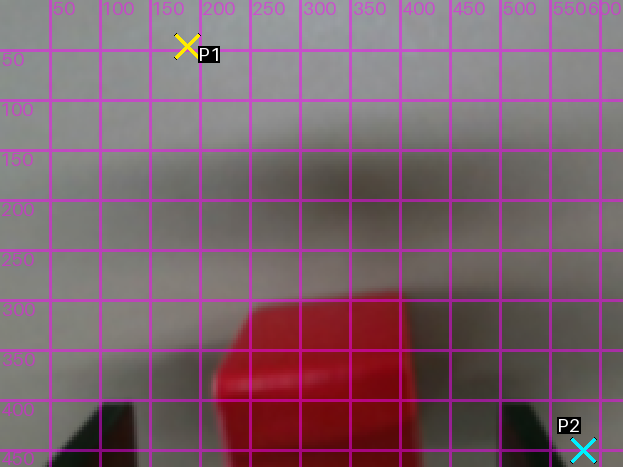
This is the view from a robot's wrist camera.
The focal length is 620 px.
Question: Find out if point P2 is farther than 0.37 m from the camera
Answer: nope

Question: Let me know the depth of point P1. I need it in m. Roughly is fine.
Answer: approximately 0.18 m

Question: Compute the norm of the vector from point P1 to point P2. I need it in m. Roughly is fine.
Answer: approximately 0.18 m

